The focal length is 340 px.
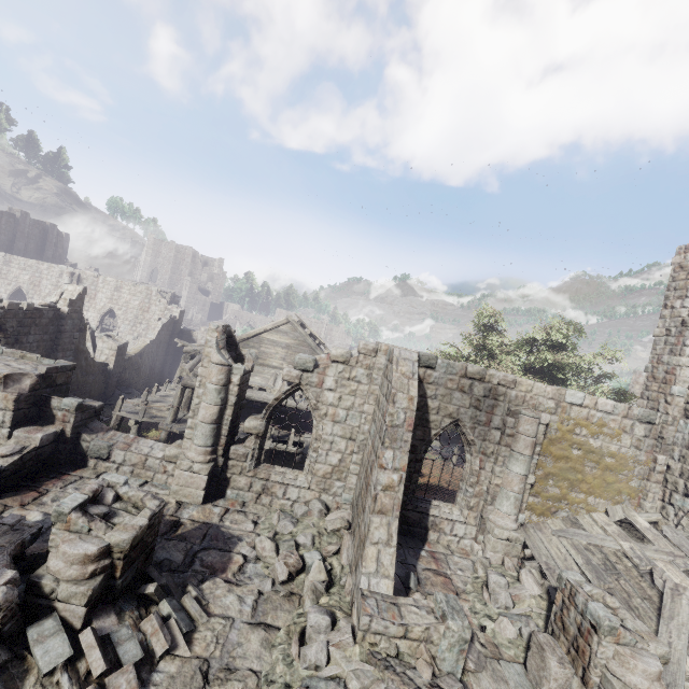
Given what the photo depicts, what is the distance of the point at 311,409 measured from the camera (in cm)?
1150

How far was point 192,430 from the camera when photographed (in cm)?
1084

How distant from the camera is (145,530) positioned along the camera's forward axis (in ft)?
21.2

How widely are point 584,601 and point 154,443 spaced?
12351mm

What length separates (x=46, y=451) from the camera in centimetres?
1027

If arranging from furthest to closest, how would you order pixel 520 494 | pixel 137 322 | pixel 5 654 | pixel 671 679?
pixel 137 322 > pixel 520 494 > pixel 671 679 > pixel 5 654

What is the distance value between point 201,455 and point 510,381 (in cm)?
1012

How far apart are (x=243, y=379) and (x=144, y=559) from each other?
17.9 feet

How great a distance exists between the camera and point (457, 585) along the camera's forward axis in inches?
377

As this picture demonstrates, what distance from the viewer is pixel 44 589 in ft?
17.7

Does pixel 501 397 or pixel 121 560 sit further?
pixel 501 397

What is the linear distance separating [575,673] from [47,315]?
78.3 ft

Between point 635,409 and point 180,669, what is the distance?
46.6ft

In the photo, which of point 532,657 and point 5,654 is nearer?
point 5,654

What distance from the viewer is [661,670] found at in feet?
19.8

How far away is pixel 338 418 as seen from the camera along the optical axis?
443 inches

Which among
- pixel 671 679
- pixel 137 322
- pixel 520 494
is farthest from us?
pixel 137 322

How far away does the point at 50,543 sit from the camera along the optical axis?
588cm

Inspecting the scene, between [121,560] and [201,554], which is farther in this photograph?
[201,554]

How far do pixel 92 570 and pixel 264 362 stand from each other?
1422 cm

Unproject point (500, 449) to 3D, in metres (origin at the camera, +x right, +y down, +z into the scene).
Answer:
(5.09, 3.44, 11.28)

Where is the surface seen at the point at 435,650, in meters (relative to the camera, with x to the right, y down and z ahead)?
(1.71, 5.77, 6.48)

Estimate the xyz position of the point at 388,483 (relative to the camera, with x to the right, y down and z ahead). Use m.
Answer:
(1.04, 3.32, 8.20)
